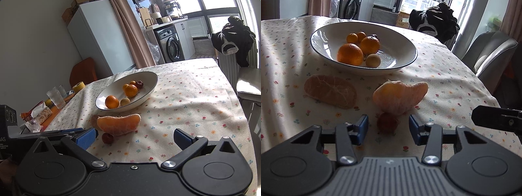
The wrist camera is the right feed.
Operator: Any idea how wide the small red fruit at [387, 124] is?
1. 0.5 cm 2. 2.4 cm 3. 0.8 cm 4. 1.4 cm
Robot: 2. 2.4 cm
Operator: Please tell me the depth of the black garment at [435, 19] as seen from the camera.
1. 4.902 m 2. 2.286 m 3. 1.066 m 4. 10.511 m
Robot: 3. 1.066 m
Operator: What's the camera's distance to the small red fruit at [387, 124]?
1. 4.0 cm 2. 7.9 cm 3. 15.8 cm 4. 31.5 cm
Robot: 3. 15.8 cm
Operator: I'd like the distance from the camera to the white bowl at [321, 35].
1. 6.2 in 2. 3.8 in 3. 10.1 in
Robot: 3. 10.1 in
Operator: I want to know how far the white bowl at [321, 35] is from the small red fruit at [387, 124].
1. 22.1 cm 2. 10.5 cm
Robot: 1. 22.1 cm
